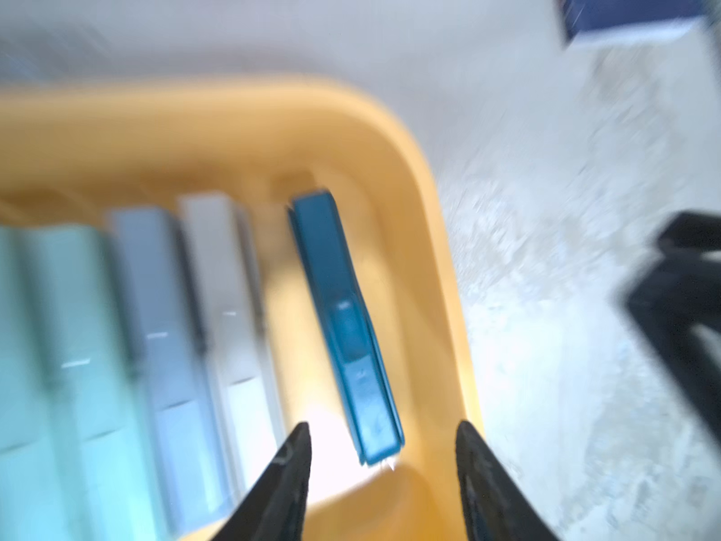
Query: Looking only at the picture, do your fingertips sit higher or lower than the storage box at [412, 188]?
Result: lower
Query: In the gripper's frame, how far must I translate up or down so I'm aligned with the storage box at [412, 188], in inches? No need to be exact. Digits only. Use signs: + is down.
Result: -2
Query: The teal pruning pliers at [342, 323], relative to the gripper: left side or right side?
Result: left
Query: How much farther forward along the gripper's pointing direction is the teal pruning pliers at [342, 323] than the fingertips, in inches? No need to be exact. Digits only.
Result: 3
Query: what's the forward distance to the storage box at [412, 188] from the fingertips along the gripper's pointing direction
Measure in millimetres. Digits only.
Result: 78
